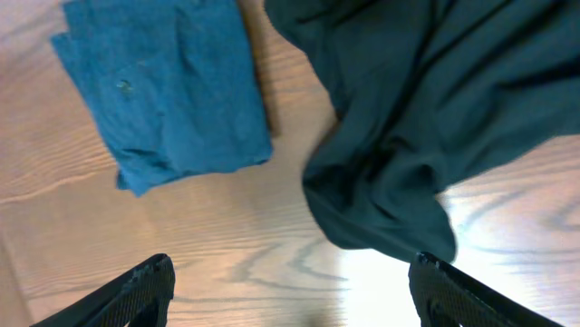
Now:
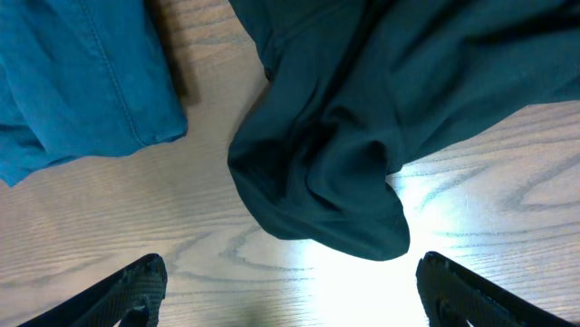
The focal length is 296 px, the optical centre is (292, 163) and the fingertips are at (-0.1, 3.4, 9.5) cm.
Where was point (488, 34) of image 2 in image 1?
[517, 80]
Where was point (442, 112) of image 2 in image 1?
[480, 141]
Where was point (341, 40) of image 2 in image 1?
[395, 88]
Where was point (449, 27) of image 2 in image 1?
[482, 77]
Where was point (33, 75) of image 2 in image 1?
[180, 115]
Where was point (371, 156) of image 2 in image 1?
[421, 176]
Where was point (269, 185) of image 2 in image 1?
[338, 199]
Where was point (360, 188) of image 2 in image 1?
[413, 201]
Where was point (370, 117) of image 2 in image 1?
[421, 143]
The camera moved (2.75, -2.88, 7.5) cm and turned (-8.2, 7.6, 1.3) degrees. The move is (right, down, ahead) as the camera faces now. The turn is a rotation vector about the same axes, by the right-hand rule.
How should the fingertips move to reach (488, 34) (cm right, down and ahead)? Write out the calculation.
In image 1: (517, 80)
Lens distortion: small
With the camera's turn undone = (517, 80) rotated by (8.2, -7.6, -1.3) degrees = (467, 37)
Parallax in x = 467 − 488 = -21 px
Pixels from centre = 467 − 292 = 175 px
Depth = (focal length × move right − pixels from centre × move ahead) / parallax = (296 × 2.75 − 175 × 7.5) / (-21) = (814 − 1312.5) / (-21) = -498.5 / (-21) = 23.7 cm
Right of the camera ≈ 16.0 cm
Down from the camera ≈ -10.4 cm
From the fingertips = (right, down, depth) − fingertips = (16.0, -10.4, 23.7) − (-0.1, 3.4, 9.5) = (16.1, -13.8, 14.2) cm
Would the fingertips close on that exact spot? no
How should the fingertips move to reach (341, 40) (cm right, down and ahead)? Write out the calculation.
In image 1: (395, 88)
Lens distortion: small, but the parallax is too slight for a reliable depth
Depth ≈ 24.0 cm
Right of the camera = (x − centre x) × depth / focal length = (341 − 292) × 24.0 / 296 = 4.0 cm
Down from the camera = (y − centre y) × depth / focal length = (40 − 163) × 24.0 / 296 = -10.0 cm
From the fingertips = (right, down, depth) − fingertips = (4.0, -10.0, 24.0) − (-0.1, 3.4, 9.5) = (4.1, -13.4, 14.5) cm
Would the fingertips close on that exact spot? no
